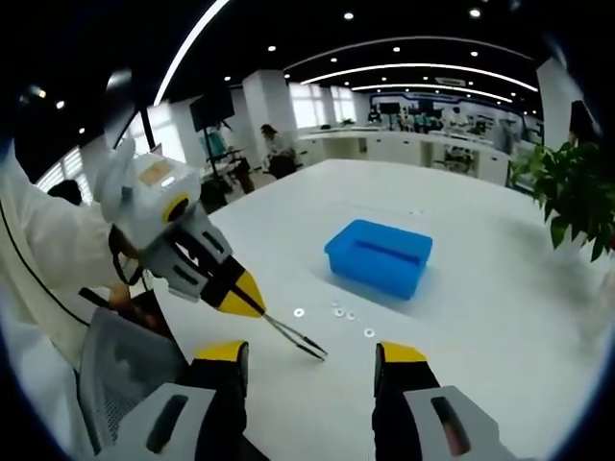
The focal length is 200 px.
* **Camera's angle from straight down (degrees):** 60 deg
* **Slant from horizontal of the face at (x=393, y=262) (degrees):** 1 deg
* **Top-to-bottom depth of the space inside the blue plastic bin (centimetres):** 4.7 centimeters
